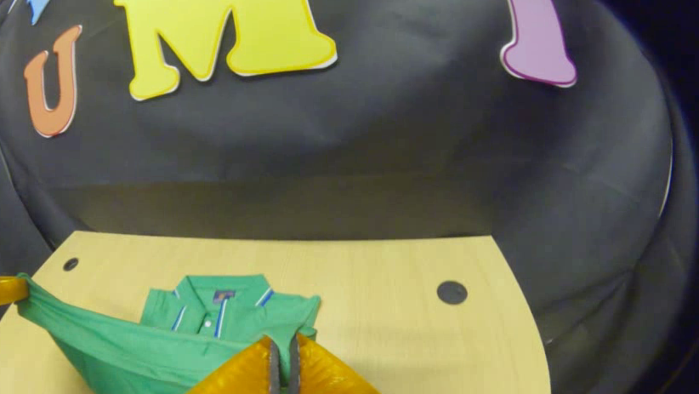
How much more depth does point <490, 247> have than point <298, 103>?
Looks like 0.170 m.
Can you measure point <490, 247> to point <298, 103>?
They're about 0.468 m apart.
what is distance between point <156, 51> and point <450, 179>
My estimate is 0.507 m.
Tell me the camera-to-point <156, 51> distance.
About 0.281 m.
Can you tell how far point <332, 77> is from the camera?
Somewhere near 0.314 m.
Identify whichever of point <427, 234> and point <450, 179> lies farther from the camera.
Looks like point <427, 234>.
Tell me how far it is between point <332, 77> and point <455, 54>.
Estimated: 0.163 m.
